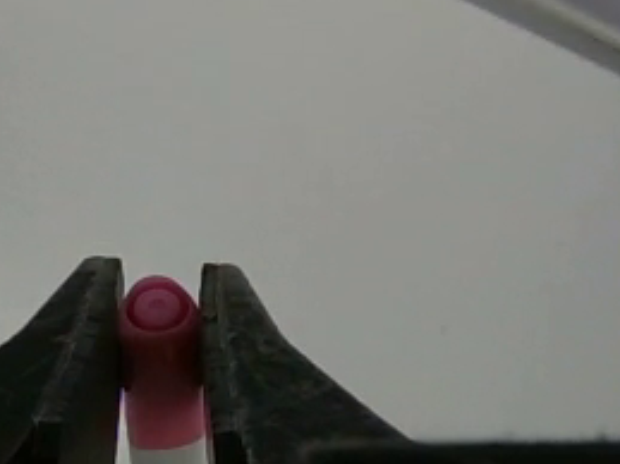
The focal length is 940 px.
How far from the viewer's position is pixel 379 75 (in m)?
0.499

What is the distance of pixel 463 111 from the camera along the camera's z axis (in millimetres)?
540

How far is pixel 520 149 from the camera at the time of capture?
1.866 feet

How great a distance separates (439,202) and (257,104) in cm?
12.8

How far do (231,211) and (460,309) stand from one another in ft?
0.518

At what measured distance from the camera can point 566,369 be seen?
22.61 inches

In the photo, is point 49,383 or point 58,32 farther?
point 58,32

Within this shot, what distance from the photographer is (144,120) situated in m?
0.401

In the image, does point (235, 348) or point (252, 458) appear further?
point (235, 348)

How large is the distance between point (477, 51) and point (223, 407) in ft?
1.615

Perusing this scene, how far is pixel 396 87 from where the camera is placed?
1.659 feet

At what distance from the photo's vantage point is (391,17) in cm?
50.9

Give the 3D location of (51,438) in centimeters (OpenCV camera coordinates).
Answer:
(-2.2, 1.8, 7.9)

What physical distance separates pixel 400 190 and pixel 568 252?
14.4 cm

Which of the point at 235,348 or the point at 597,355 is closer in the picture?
the point at 235,348

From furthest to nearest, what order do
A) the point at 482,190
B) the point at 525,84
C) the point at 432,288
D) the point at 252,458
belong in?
the point at 525,84
the point at 482,190
the point at 432,288
the point at 252,458

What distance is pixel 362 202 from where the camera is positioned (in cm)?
48.1

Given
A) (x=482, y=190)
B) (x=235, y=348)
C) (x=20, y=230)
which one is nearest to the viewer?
(x=235, y=348)

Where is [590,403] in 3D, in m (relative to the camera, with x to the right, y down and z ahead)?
(0.165, 0.101, 0.586)

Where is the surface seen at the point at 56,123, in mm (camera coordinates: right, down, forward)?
(-104, -45, 374)

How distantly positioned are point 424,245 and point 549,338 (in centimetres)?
11.2

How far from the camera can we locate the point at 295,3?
18.30 inches

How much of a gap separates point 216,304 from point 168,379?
2.6cm
